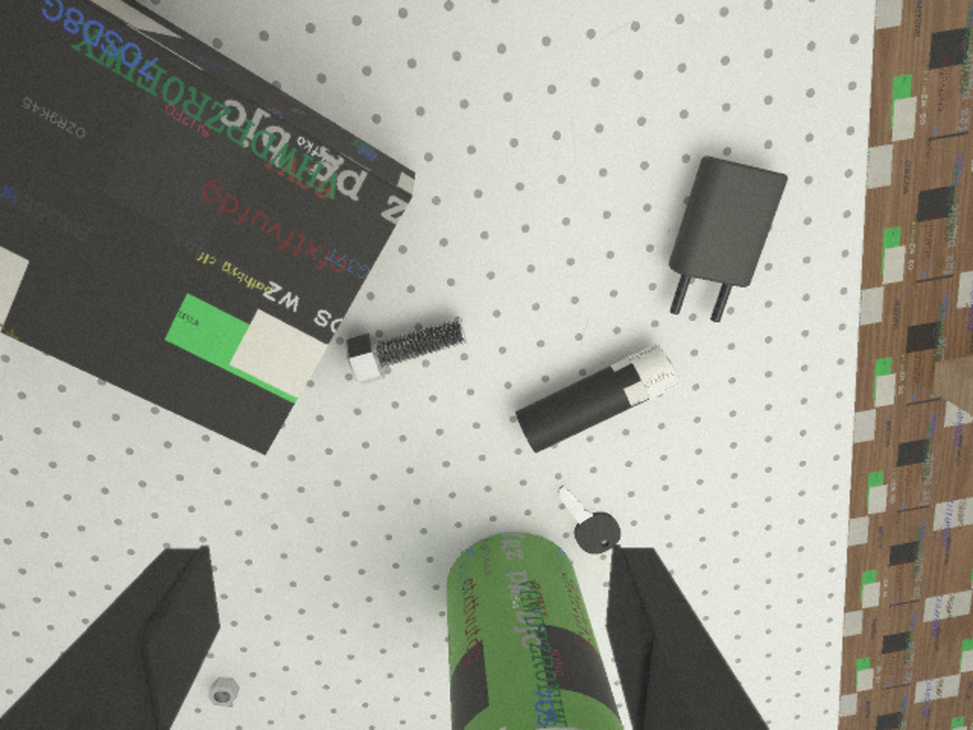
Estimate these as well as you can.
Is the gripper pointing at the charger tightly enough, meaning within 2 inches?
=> nope
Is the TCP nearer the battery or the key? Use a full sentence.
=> Measured against the battery and the key, the gripper tips sit closer to the battery.
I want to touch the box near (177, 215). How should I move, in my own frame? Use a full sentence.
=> In the end effector's own frame, reaching the box takes a move of 3.1 inches left, 2.0 inches up and 4.4 inches forward.
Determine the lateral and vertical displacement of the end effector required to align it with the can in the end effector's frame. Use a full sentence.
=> The lateral and vertical move bringing the gripper in line with the can is 1.2 inches right and 4.5 inches down.
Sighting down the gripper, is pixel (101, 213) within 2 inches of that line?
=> nope
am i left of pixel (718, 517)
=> yep
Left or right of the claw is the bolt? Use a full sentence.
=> To reach the bolt, the hand has to go left.
